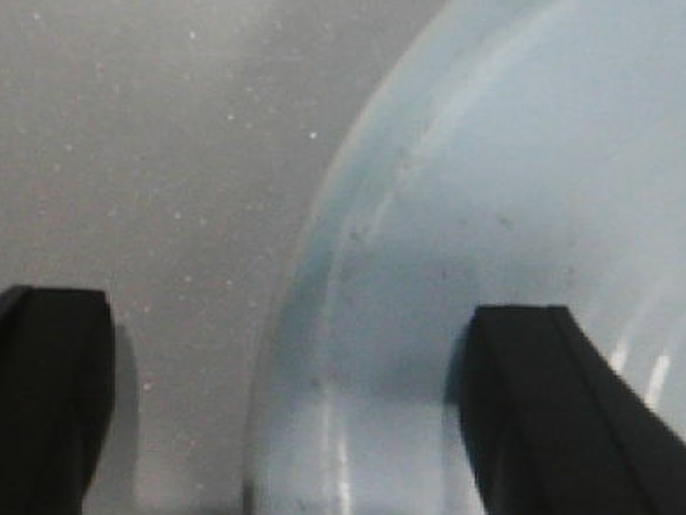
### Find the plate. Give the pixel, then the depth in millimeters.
(613, 187), 130 millimetres

